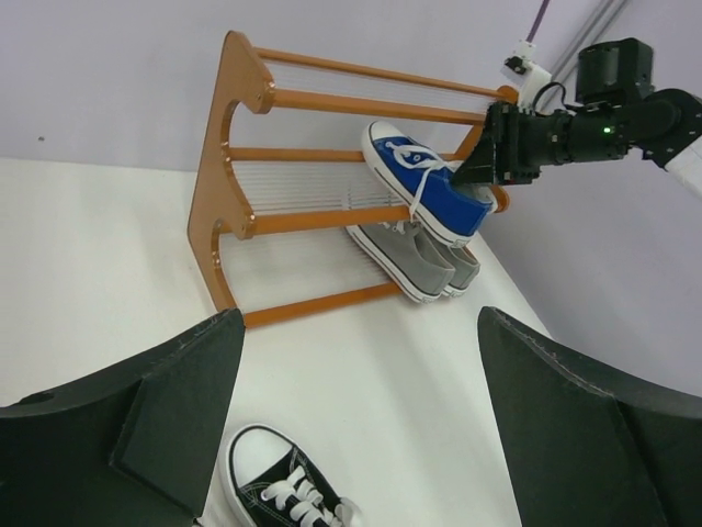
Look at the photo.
Tell me which of pixel (47, 245) and pixel (332, 32) sits nearer to the lens. Tell me briefly.
=> Pixel (47, 245) is closest.
camera distance: pixel (652, 114) less than pixel (27, 24)? Return a boolean.
=> true
Quick sanity check: pixel (392, 147) more than 300 mm out from the camera? Return a boolean.
=> true
